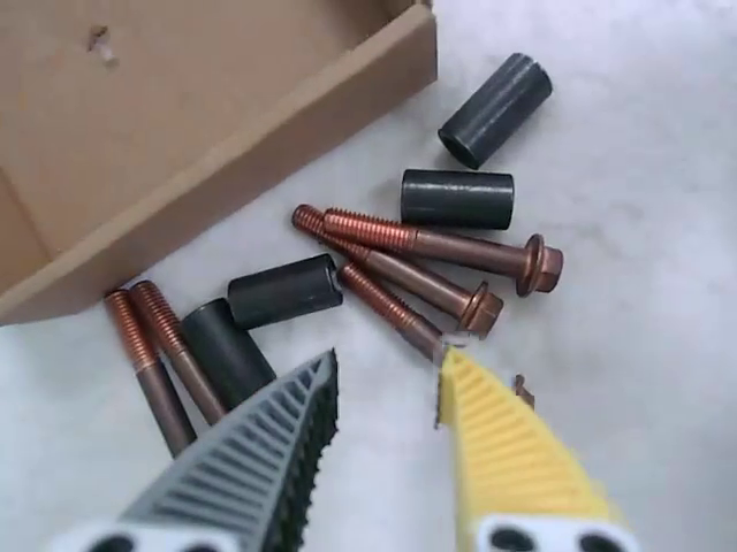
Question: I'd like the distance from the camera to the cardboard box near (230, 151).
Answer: roughly 144 millimeters

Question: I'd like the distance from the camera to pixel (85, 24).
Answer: roughly 190 millimeters

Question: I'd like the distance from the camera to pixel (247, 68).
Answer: roughly 185 millimeters

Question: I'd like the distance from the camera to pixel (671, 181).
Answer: roughly 173 millimeters

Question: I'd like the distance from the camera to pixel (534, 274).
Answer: roughly 162 millimeters

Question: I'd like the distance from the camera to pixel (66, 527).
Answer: roughly 189 millimeters

